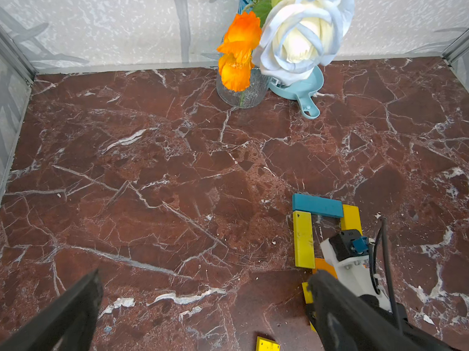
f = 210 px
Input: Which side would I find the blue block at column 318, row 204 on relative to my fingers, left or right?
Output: Right, as far as I can tell.
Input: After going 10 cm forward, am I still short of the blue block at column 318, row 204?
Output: yes
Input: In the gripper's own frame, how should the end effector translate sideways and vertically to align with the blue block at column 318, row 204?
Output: Move the gripper 21.1 cm right and 15.7 cm down.
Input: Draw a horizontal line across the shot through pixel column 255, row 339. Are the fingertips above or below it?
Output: In the shot, the fingertips are above pixel column 255, row 339.
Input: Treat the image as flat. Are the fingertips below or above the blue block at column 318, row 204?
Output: In the image, the fingertips are below the blue block at column 318, row 204.
